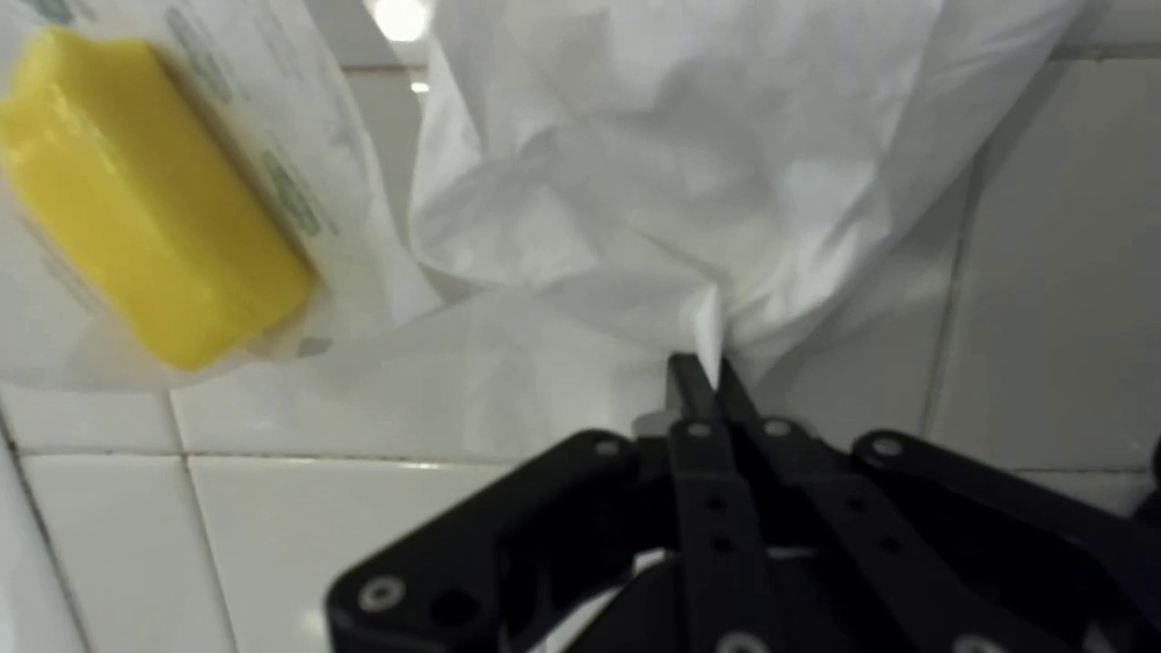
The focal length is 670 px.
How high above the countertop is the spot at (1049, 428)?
approximately 0.0 centimetres
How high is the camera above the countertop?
approximately 17.1 centimetres
